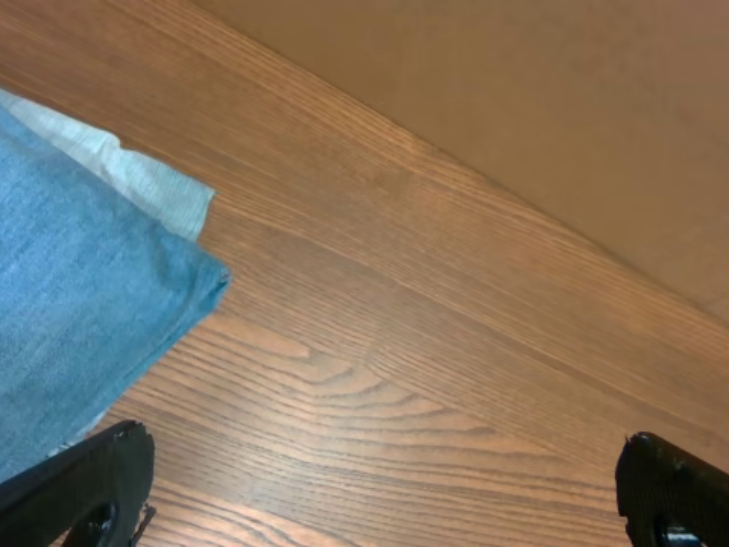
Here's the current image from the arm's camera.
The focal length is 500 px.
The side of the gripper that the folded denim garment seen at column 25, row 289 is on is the left.
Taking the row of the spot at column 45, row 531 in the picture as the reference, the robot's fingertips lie above it.
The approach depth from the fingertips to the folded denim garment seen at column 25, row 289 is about 171 mm.
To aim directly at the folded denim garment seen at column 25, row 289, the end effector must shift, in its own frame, down.
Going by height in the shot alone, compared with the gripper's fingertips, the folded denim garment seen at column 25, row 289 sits higher.
